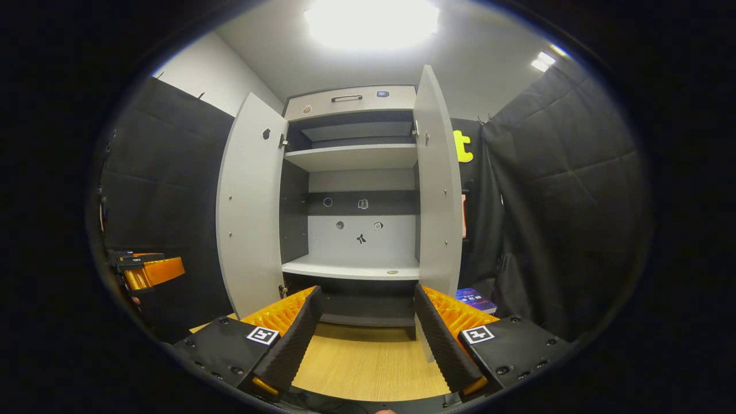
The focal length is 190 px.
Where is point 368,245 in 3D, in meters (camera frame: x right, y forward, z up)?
(-0.003, 0.734, -0.158)

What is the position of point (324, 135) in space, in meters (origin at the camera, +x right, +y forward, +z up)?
(-0.179, 0.668, 0.347)

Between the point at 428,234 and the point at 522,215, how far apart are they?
0.625 m

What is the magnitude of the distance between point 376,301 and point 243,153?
76.7 cm

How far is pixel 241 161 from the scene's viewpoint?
13.42 inches

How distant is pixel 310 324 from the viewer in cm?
10.2

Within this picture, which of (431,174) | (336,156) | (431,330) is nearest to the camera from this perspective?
(431,330)

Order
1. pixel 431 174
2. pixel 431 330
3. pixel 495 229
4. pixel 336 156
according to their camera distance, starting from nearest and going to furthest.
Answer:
pixel 431 330 → pixel 431 174 → pixel 336 156 → pixel 495 229

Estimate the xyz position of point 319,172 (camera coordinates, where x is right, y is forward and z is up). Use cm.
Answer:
(-20.8, 74.6, 18.6)

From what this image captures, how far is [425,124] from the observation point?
14.47 inches

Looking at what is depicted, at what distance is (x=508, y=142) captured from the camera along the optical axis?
66.0 cm

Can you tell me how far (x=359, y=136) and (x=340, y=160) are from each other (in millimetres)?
186

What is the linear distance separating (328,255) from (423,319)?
67.9 cm

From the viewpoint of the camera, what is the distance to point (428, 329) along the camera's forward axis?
0.304ft

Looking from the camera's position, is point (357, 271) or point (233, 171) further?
point (357, 271)

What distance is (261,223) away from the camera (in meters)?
0.437

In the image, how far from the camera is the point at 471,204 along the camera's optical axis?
0.860 meters

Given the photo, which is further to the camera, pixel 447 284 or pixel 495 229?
pixel 495 229

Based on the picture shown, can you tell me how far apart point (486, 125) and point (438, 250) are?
3.257ft

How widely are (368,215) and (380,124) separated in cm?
39.8

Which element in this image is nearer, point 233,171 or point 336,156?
point 233,171

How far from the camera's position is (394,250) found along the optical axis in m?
0.721

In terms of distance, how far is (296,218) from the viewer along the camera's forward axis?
0.646 meters
